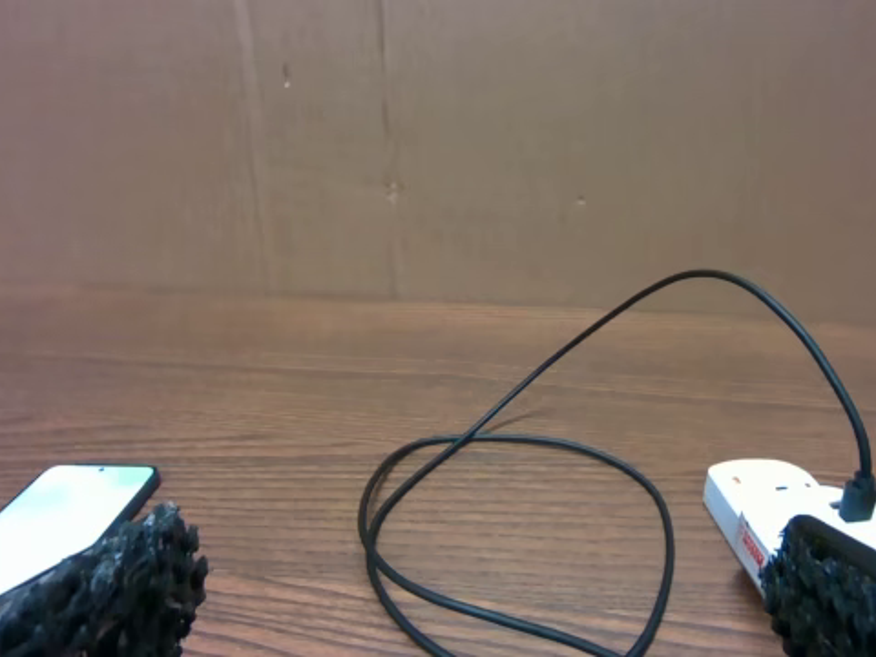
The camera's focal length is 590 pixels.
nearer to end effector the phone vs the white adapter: the white adapter
